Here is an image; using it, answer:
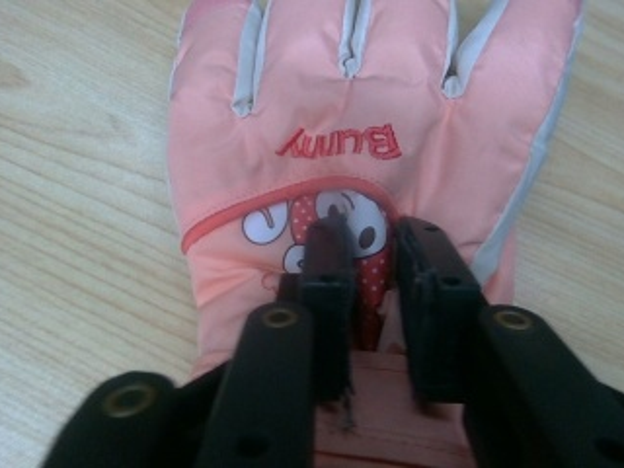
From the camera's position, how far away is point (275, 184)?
9.6 cm

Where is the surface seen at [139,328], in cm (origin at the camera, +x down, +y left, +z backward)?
(2.6, 4.8, -11.9)

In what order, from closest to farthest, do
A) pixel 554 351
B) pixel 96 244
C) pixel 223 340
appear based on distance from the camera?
pixel 554 351
pixel 223 340
pixel 96 244

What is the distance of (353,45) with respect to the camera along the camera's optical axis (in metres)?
0.105

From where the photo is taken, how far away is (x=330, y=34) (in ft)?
0.341

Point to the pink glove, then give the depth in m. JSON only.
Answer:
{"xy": [365, 117], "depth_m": 0.098}

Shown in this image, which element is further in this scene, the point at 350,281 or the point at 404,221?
the point at 404,221

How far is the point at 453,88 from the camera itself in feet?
0.348

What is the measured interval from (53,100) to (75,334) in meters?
0.074

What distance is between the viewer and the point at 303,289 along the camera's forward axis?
0.074 m

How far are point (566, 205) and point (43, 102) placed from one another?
6.94 inches

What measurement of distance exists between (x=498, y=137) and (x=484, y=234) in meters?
0.025

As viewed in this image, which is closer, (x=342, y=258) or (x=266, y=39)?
(x=342, y=258)

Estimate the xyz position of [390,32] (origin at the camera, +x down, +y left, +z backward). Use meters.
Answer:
(-0.052, -0.020, -0.107)

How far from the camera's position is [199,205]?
0.314 feet

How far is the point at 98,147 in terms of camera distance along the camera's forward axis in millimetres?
134

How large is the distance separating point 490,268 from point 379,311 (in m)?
0.034

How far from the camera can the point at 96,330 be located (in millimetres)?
118
